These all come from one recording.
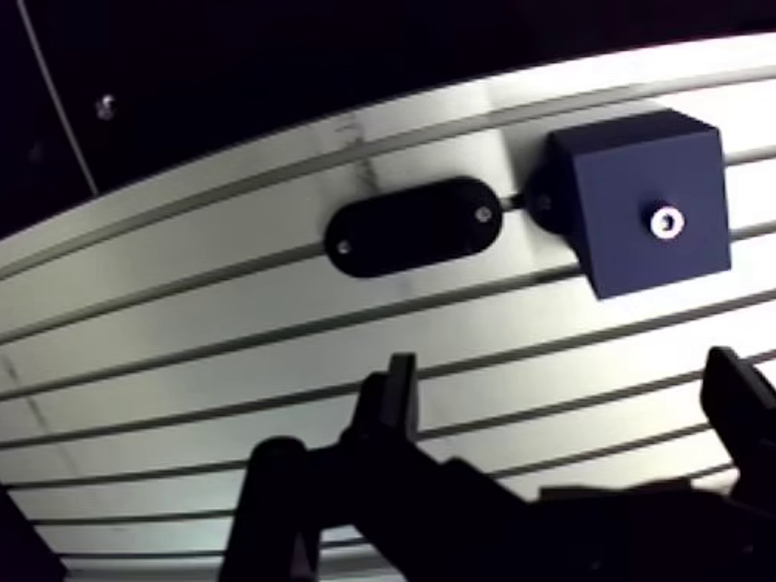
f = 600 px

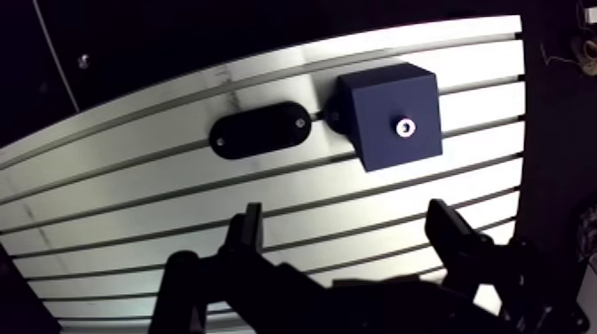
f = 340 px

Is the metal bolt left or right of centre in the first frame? left
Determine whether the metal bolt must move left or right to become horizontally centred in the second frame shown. right
